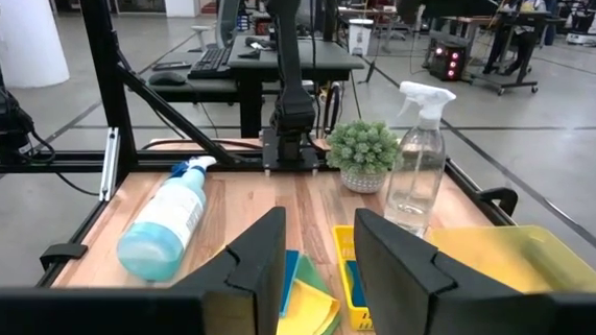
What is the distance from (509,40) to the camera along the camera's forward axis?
446.7cm

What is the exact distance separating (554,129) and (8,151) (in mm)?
4152

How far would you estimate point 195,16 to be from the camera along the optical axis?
645.1cm

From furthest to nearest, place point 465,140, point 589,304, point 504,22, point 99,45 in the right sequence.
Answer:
point 504,22, point 465,140, point 99,45, point 589,304

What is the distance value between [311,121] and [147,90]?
340mm

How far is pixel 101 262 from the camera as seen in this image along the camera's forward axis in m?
0.510

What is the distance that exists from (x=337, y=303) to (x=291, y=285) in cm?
6.5

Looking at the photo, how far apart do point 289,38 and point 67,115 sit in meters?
3.331

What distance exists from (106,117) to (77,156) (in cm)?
16.2

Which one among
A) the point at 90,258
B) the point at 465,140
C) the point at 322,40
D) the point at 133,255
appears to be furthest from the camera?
the point at 465,140

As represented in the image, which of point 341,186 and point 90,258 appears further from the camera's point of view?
point 341,186

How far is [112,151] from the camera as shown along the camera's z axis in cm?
67.7

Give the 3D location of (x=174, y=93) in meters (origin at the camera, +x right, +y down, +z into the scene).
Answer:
(-0.406, -0.244, 1.106)

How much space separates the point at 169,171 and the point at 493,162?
2.722 metres

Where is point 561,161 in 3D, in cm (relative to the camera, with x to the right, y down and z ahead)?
(214.8, -5.2, 282.3)

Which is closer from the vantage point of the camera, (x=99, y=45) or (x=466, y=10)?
(x=466, y=10)

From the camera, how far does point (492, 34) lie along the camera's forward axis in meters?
4.997

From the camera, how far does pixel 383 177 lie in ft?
2.244

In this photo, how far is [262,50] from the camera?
1249 millimetres

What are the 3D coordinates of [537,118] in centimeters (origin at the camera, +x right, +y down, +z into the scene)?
(254.5, -52.4, 367.0)

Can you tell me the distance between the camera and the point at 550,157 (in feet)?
9.493

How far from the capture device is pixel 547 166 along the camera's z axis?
274.2 cm

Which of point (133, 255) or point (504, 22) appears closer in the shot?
point (133, 255)
